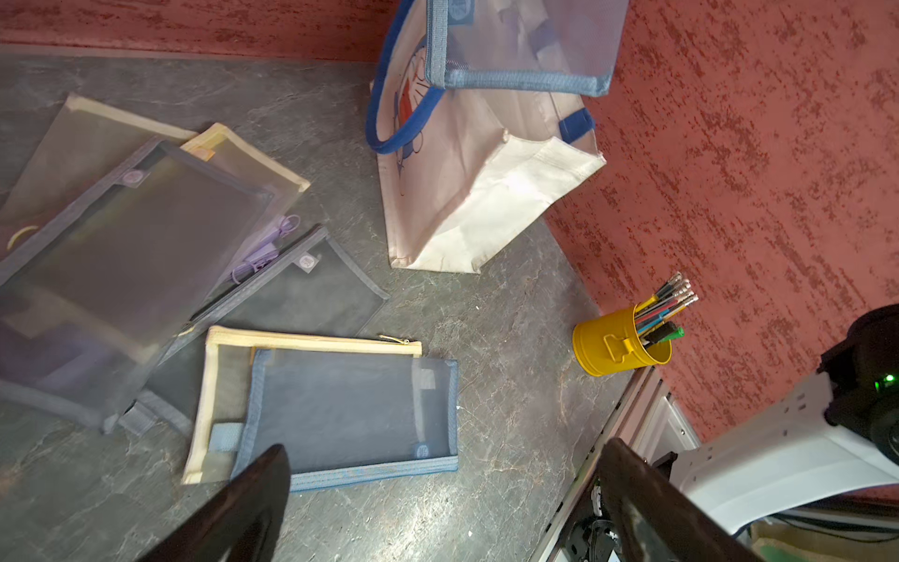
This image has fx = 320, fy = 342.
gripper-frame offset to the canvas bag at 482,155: right by 3.2 cm; up by 5.3 cm; forward by 23.6 cm
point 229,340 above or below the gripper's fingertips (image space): above
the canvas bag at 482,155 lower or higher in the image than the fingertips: higher
